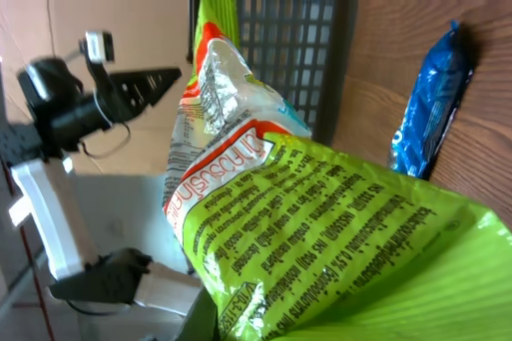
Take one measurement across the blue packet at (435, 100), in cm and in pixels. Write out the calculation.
Physical size ≈ 4.3 cm
Endpoints: (412, 91), (455, 109)
Size in pixels = √((455 − 412)² + (109 − 91)²) = 47 px
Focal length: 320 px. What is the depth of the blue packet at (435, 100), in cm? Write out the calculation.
Distance from the camera = focal length × physical size ÷ size in pixels = 320 × 4.3 ÷ 47 = 29.3 cm
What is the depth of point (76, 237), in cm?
49.7
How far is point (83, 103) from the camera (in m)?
0.486
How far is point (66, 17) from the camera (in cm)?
77.7
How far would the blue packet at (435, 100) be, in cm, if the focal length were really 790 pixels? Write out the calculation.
Distance from the camera = focal length × physical size ÷ size in pixels = 790 × 4.3 ÷ 47 = 72.3 cm
